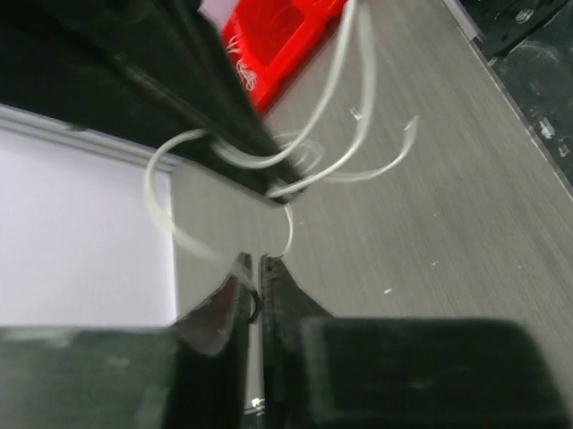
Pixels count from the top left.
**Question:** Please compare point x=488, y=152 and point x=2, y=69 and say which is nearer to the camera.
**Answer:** Point x=2, y=69.

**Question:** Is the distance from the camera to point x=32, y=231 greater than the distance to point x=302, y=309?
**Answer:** Yes.

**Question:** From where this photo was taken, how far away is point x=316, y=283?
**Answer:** 51.4 cm.

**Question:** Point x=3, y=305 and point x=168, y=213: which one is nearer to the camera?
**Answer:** Point x=3, y=305.

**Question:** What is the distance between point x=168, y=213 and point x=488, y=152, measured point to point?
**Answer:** 75.1 cm.

